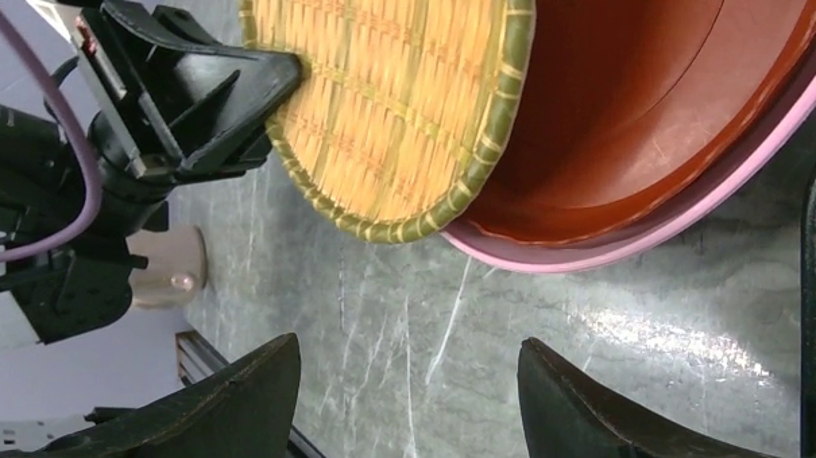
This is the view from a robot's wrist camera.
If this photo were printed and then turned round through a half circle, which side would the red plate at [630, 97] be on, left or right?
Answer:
Left
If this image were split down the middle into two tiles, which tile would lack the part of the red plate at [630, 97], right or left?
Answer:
Left
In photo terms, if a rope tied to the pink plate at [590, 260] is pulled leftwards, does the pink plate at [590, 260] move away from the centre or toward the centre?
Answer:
Toward the centre
